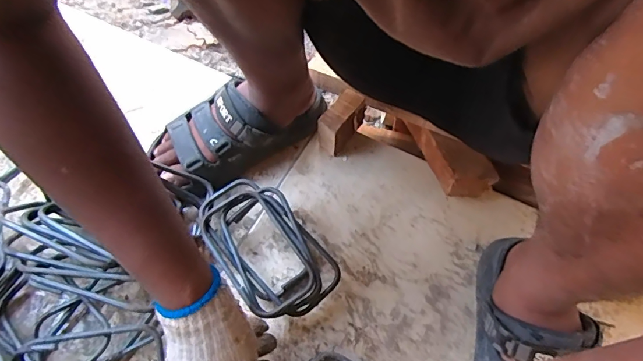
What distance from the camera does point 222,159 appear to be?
529 millimetres

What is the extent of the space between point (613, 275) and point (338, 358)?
0.777 ft

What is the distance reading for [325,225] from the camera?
53.6 centimetres

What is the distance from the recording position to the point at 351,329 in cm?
47.3

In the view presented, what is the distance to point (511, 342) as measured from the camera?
0.39m

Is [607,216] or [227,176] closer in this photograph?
[607,216]

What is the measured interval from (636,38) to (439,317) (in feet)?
1.28

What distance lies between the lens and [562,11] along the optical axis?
175 millimetres

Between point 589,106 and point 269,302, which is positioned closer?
point 589,106

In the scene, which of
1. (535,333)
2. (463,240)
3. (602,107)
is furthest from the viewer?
(463,240)

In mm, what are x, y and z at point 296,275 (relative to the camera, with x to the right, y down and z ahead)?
(-30, 113, 502)

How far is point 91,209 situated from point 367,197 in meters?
0.35

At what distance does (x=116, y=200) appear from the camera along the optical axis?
0.950 ft

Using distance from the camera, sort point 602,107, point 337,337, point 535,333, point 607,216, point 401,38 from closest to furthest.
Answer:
1. point 602,107
2. point 607,216
3. point 401,38
4. point 535,333
5. point 337,337

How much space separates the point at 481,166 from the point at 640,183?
35.1 cm

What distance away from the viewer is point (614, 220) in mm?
207

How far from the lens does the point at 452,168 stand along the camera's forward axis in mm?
522

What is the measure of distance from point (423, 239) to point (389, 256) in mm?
51

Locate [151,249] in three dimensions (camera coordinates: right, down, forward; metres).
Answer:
(-0.123, 0.050, 0.302)

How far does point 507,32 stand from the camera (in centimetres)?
21.5

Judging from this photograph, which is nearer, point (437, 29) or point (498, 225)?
point (437, 29)

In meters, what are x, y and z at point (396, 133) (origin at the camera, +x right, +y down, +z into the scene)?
(0.119, -0.075, 0.660)

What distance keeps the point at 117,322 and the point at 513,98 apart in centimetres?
46.2
